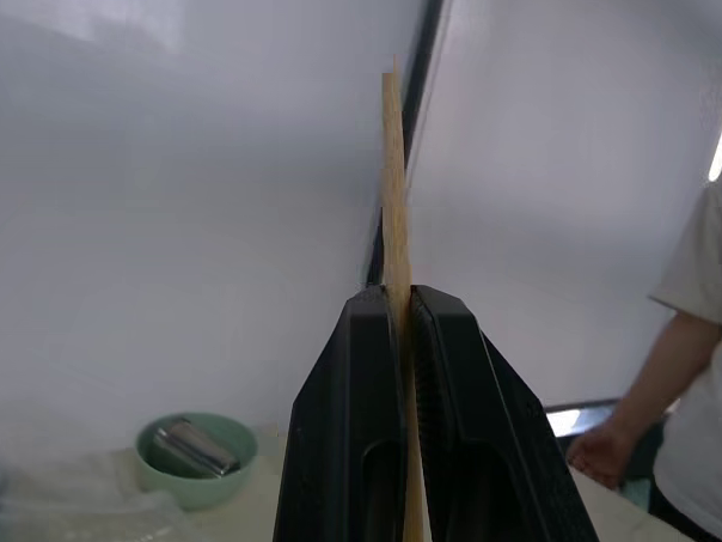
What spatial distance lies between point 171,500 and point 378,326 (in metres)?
0.497

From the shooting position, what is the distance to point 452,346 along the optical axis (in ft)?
0.234

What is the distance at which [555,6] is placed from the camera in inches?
31.97

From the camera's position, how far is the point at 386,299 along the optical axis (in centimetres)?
9.1

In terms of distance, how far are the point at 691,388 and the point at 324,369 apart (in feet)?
3.178

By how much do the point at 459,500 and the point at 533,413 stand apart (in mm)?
16

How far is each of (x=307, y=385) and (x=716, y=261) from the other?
0.907 m

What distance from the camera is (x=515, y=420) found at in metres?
0.063

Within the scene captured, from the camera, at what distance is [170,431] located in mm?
548

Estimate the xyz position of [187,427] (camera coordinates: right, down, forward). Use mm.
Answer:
(-208, 188, 562)

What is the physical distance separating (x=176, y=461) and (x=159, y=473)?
0.047 m

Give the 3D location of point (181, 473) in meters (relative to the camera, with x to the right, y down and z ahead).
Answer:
(-0.196, 0.221, 0.510)

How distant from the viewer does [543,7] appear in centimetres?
80.3

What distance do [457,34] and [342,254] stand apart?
40.2 centimetres

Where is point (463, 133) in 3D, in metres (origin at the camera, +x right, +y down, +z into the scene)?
(0.175, -0.236, 0.809)

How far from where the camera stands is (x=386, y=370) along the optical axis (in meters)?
0.066

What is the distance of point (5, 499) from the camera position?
380mm

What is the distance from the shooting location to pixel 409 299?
0.092 metres
